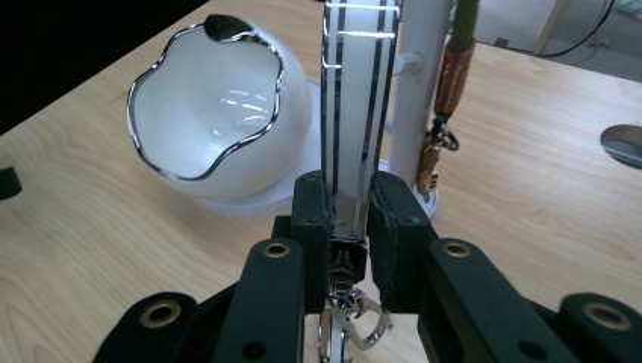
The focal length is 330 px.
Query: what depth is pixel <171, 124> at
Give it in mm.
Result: 270
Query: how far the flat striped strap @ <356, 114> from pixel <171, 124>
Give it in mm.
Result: 232
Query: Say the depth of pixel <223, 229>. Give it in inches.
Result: 10.5
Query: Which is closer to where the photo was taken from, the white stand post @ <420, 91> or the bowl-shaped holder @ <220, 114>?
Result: white stand post
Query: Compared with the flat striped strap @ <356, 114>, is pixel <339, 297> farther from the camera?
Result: Yes
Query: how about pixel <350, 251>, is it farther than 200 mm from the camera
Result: No
